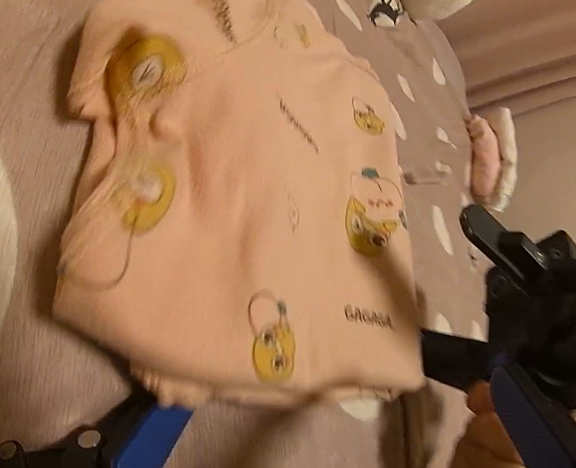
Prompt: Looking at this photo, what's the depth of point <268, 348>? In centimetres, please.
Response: 9.8

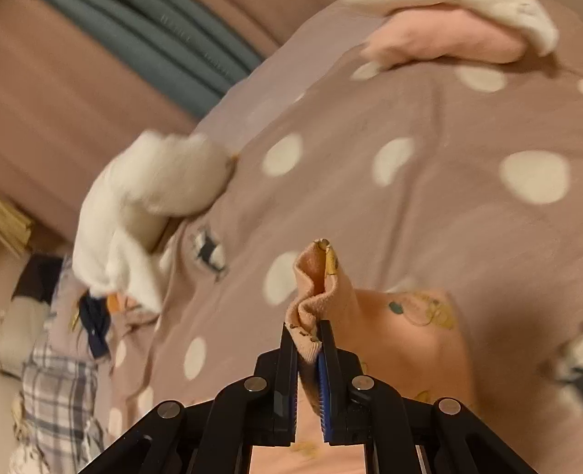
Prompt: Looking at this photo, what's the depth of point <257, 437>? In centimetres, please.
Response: 6.1

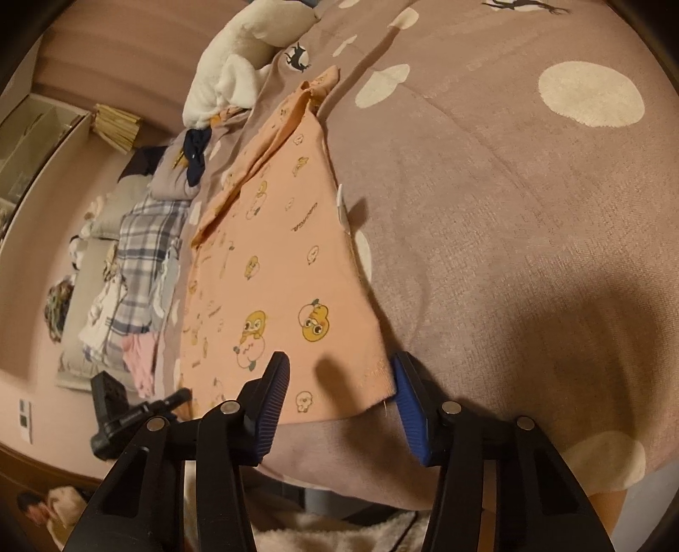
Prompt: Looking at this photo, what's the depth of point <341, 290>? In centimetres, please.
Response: 13.5

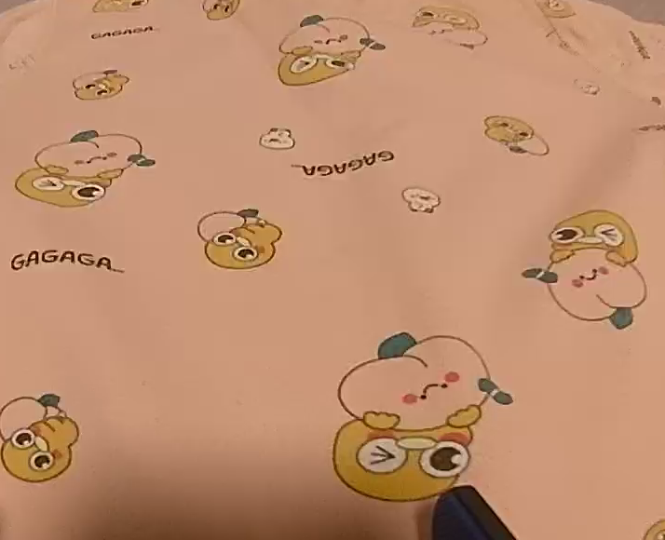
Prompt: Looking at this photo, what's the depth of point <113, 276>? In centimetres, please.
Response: 15.0

